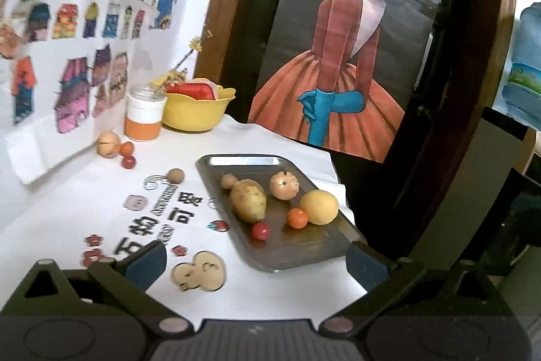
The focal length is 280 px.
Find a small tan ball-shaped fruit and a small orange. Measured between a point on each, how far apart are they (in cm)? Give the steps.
Small tan ball-shaped fruit: at (320, 204), depth ≈ 43.4 cm
Small orange: at (296, 219), depth ≈ 42.6 cm
Gap across the image ≈ 4.5 cm
Depth gap = 43.4 - 42.6 = 0.8 cm
Total distance = √(gap across the image² + depth gap²) = √(4.5² + 0.8²) = 4.6 cm
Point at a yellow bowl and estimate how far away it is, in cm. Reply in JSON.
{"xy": [185, 113], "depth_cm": 61.1}
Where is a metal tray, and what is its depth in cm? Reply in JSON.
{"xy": [288, 248], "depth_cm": 38.6}
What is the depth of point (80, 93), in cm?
35.6
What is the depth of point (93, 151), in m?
0.452
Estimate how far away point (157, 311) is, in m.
0.065
